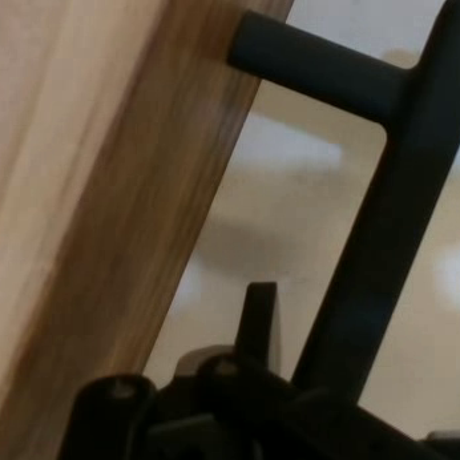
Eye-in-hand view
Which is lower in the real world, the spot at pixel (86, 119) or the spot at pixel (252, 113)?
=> the spot at pixel (252, 113)
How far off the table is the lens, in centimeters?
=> 24.3 centimeters
